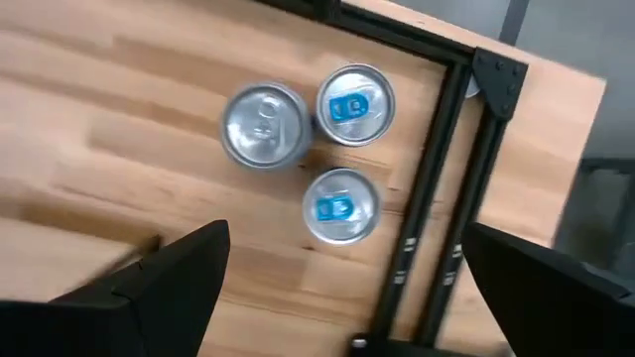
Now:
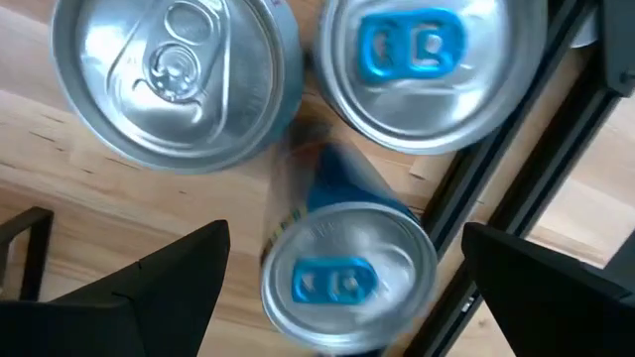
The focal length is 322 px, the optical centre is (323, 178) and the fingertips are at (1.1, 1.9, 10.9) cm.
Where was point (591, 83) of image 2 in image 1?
[487, 117]
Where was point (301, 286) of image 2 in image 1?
[320, 212]
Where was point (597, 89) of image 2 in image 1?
[490, 119]
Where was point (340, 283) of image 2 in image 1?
[338, 207]
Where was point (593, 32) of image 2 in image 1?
[476, 86]
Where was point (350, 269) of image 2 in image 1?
[341, 200]
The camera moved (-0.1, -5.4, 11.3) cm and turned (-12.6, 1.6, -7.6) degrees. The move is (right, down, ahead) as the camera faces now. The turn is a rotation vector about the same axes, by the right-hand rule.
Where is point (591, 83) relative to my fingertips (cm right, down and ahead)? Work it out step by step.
Same point in image 1: (487, 117)
Lens distortion: small
With the camera's turn undone = (487, 117) rotated by (12.6, -1.6, 7.6) degrees = (497, 64)
Parallax in x = 497 - 591 = -94 px
Pixels from centre = 497 - 323 = 174 px
Depth = (focal length × move right - pixels from centre × move ahead) / parallax = (322 × (-0.1) - 174 × 11.3) / (-94) = (-32.2 - 1966.2) / (-94) = -1998.4 / (-94) = 21.3 cm
Right of the camera ≈ 18.0 cm
Down from the camera ≈ -6.4 cm
From the fingertips = (right, down, depth) - fingertips = (18.0, -6.4, 21.3) - (1.1, 1.9, 10.9) = (16.9, -8.3, 10.4) cm
Between the fingers? no
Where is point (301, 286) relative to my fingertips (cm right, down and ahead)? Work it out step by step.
Same point in image 1: (320, 212)
Lens distortion: small
With the camera's turn undone = (320, 212) rotated by (12.6, -1.6, 7.6) degrees = (311, 140)
Parallax in y = 140 - 286 = -146 px
Pixels from centre = 140 - 178 = -38 px
Depth = (focal length × move down - pixels from centre × move ahead) / parallax = (322 × (-5.4) - (-38) × 11.3) / (-146) = (-1738.8 - (-429.4)) / (-146) = -1309.4 / (-146) = 9.0 cm
Right of the camera = (x - centre x) × depth / focal length = (301 - 323) × 9.0 / 322 = -0.6 cm
Down from the camera = (y - centre y) × depth / focal length = (286 - 178) × 9.0 / 322 = 3.0 cm
From the fingertips = (right, down, depth) - fingertips = (-0.6, 3.0, 9.0) - (1.1, 1.9, 10.9) = (-1.7, 1.1, -1.9) cm
Between the fingers? yes
